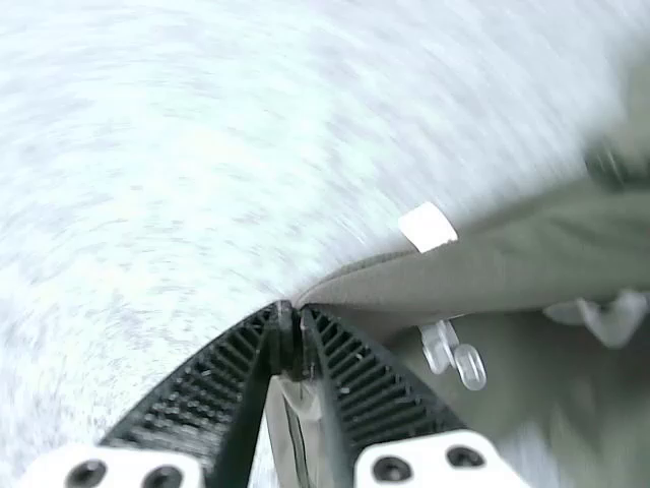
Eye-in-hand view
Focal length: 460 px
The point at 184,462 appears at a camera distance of 71 millimeters.
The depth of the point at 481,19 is 270 millimeters.
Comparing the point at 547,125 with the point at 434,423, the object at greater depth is the point at 547,125.
